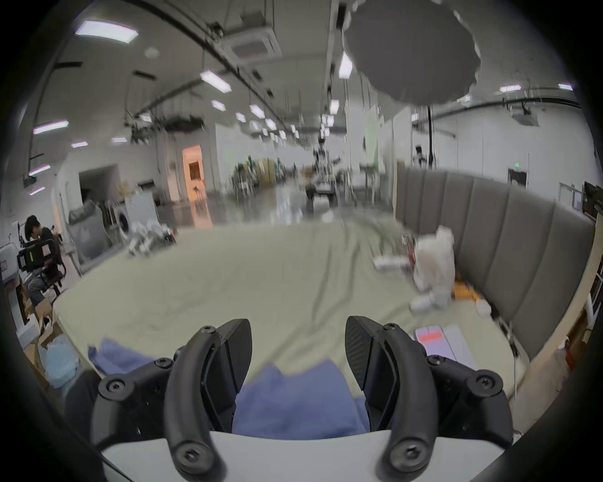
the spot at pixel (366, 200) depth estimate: 4070 millimeters
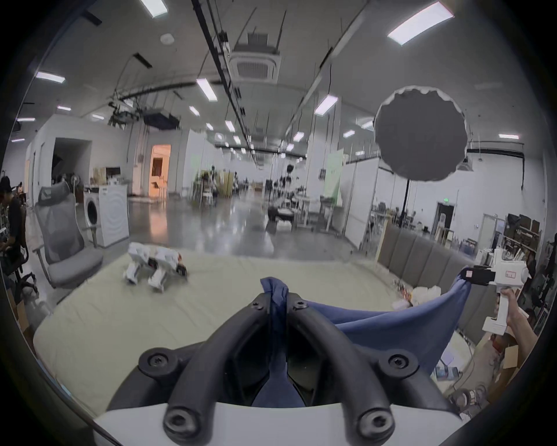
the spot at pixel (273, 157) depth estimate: 7654 millimeters
